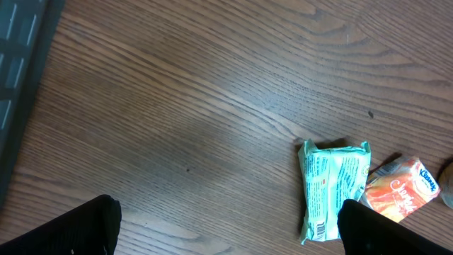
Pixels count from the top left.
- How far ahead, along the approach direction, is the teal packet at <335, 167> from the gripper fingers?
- about 5.0 inches
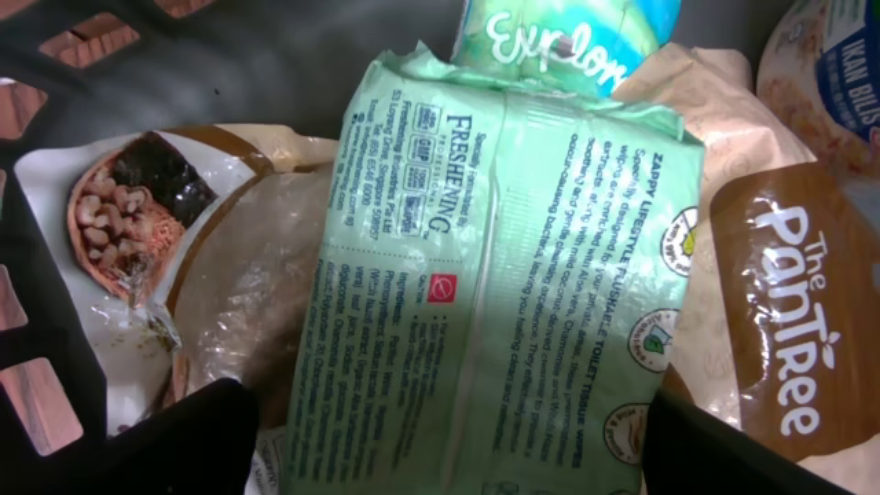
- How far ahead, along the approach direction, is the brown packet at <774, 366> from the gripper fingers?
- about 0.3 inches
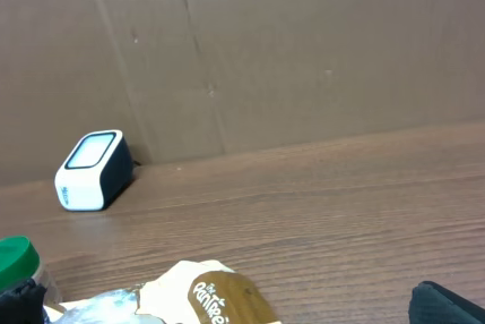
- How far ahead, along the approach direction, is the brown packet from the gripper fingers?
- about 6.4 inches
